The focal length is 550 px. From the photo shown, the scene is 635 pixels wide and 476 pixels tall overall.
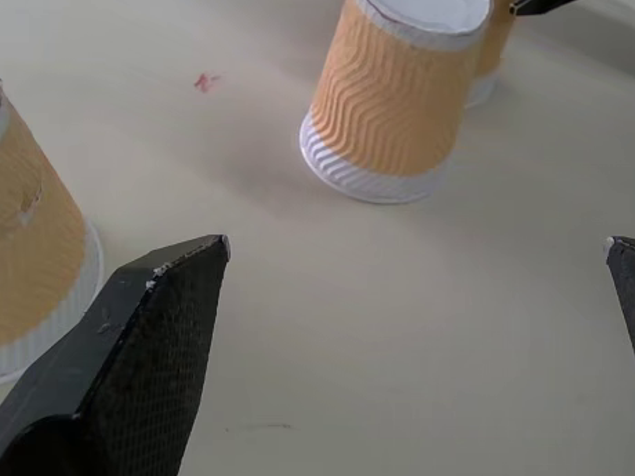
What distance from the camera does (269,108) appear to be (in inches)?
10.50

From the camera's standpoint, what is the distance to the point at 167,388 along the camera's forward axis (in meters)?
0.077

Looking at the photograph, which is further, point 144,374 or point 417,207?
point 417,207

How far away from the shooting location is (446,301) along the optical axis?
22.4 cm

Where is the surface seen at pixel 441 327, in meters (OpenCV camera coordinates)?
(0.050, 0.036, 0.218)

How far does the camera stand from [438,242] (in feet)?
0.782

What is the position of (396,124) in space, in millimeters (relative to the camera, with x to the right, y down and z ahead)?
(31, -44, 210)

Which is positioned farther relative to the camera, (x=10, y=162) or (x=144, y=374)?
(x=10, y=162)

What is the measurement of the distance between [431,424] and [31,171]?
0.154m

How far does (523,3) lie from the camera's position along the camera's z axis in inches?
9.33

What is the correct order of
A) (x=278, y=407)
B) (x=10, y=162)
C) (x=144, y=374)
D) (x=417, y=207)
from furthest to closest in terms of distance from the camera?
(x=417, y=207) > (x=278, y=407) > (x=10, y=162) > (x=144, y=374)

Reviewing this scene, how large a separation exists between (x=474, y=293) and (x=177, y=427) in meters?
0.171

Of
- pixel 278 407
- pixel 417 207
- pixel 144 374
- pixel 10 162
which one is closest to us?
pixel 144 374

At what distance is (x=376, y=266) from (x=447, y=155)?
0.061m

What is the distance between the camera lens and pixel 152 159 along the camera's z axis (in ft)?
0.795

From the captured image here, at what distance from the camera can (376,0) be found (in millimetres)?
187

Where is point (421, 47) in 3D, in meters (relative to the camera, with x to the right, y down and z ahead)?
(0.036, -0.067, 0.185)

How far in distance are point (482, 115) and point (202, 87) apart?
14.5 cm

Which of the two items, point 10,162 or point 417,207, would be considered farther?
point 417,207

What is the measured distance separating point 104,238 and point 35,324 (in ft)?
0.152

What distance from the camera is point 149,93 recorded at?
0.261m

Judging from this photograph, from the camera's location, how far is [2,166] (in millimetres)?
146

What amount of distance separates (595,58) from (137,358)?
35.2 cm
